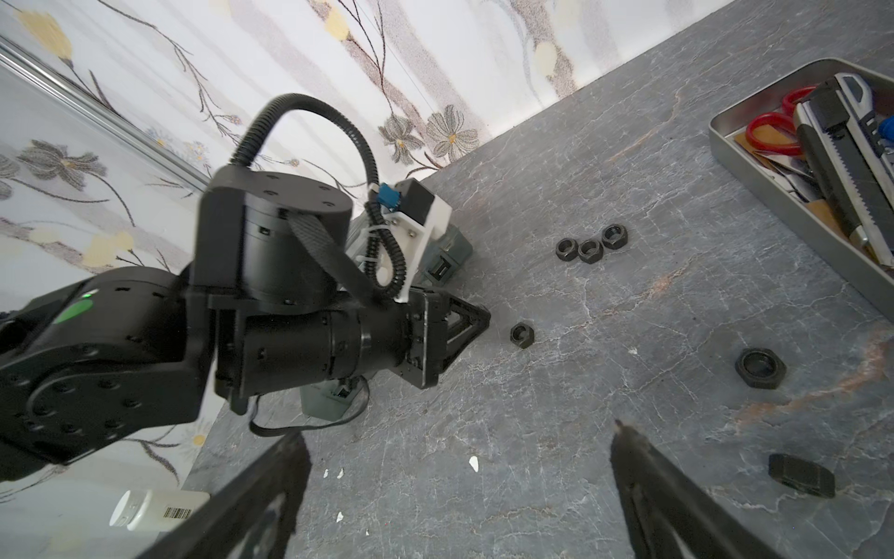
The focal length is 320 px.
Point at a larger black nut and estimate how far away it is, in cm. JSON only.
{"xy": [760, 368], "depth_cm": 19.9}
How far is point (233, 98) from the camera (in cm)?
62.5
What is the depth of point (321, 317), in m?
0.205
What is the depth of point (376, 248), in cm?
24.3
